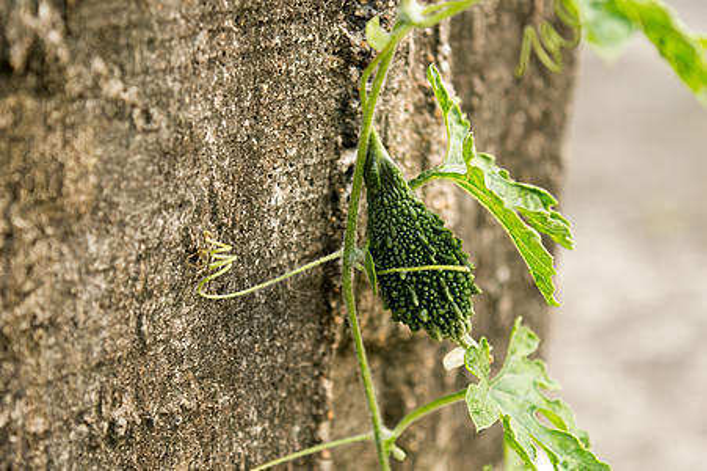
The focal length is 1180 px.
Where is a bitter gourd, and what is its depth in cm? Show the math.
Position in the image: (413, 250)
Edge pixels: (372, 134), (456, 341)
Size in the image = sqrt((456 - 372)^2 + (341 - 134)^2) = 223 px
True size ≈ 6.3 cm
Depth = focal length * true size / size in the image = 1180 * 6.3 / 223 = 33.3 cm
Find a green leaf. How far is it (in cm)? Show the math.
Position in the image: (500, 192)
Edge pixels: (428, 69), (557, 302)
Size in the image = sqrt((557 - 428)^2 + (302 - 69)^2) = 266 px
True size ≈ 7.5 cm
Depth = focal length * true size / size in the image = 1180 * 7.5 / 266 = 33.3 cm
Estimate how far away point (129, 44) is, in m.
0.295
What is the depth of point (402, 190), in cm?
33.5
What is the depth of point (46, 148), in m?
0.288
